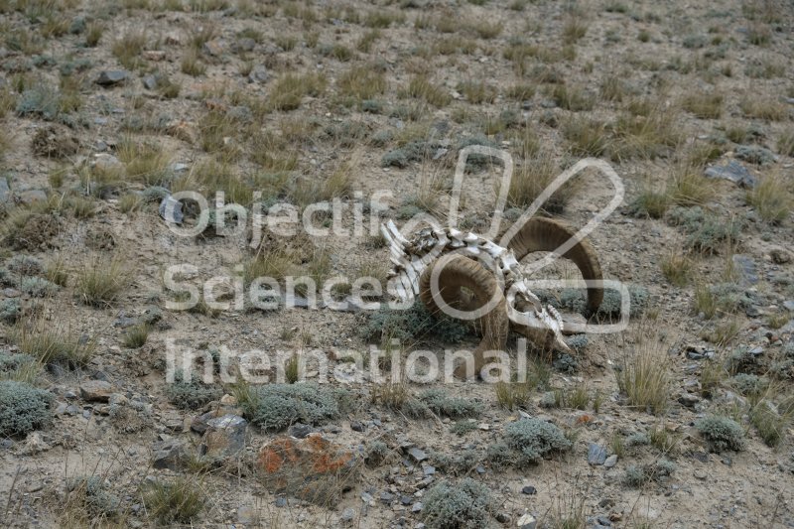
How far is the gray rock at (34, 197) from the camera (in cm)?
851.6
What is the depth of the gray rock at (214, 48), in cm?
1268.0
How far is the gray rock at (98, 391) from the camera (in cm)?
609.8
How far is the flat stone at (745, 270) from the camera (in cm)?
868.0
